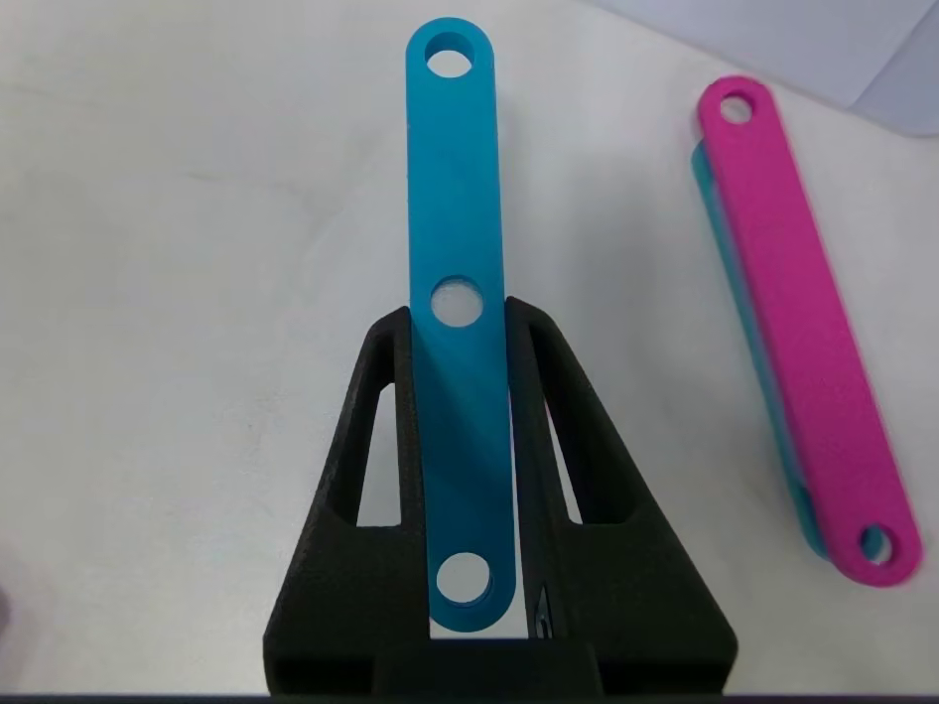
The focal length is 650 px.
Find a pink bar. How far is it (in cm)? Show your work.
Location: (815, 359)
Opposite edges: (720, 79), (887, 585)
Size in the image = √((887 - 720)² + (585 - 79)²) = 533 px
Real size ≈ 13.1 cm
Depth = focal length × real size / size in the image = 650 × 13.1 / 533 = 16.0 cm
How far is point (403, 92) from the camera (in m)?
0.192
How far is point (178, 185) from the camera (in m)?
0.189
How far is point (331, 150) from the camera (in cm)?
18.9
